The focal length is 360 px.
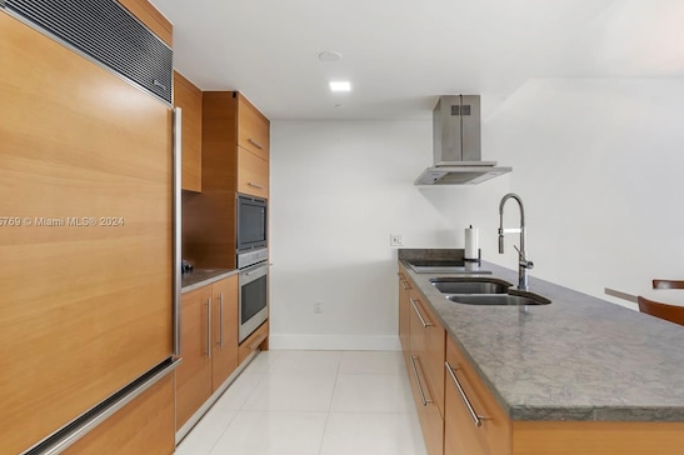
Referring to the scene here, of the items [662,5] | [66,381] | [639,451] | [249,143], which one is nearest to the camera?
[639,451]

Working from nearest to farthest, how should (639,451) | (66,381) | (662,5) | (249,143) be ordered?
(639,451)
(66,381)
(662,5)
(249,143)

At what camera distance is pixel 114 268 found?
135 centimetres

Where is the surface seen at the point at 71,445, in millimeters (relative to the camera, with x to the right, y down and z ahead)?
(-844, 685, 1184)

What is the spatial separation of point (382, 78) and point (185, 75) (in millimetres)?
1354

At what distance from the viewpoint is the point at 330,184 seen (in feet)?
11.5

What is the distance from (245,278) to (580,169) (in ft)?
10.3

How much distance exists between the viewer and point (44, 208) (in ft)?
3.46

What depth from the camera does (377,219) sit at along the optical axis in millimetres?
3472

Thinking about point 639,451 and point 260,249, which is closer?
point 639,451

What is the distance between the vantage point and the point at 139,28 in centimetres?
153

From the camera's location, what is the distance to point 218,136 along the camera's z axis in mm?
2773

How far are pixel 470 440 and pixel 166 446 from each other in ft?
4.90

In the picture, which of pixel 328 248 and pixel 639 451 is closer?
pixel 639 451

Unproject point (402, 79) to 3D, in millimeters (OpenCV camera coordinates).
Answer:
(422, -1029, 2428)

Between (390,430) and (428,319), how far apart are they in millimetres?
862

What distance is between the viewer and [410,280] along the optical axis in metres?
2.40

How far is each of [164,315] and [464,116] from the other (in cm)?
243

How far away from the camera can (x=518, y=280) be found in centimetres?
204

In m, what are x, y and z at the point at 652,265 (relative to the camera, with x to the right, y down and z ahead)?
(2.87, 0.35, 3.11)

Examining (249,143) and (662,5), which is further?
(249,143)

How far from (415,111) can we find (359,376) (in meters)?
2.33

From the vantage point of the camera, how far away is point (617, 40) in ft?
7.52
